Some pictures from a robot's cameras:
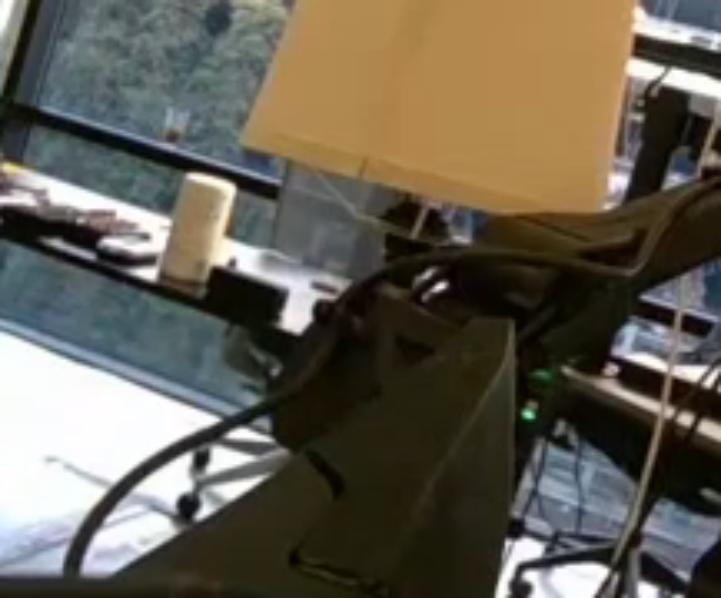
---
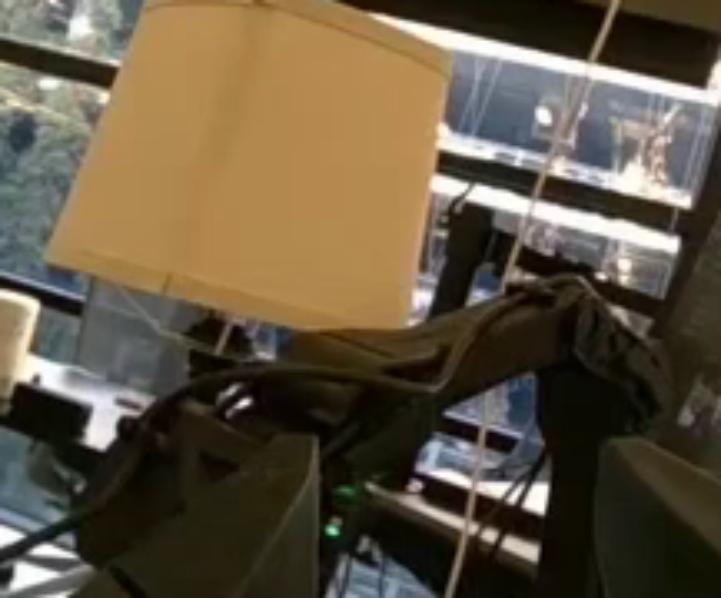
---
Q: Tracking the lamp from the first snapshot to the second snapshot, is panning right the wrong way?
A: Yes
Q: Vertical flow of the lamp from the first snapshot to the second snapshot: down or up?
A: Down
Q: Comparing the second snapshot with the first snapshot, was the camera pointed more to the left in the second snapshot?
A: No
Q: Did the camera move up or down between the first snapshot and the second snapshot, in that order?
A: Up
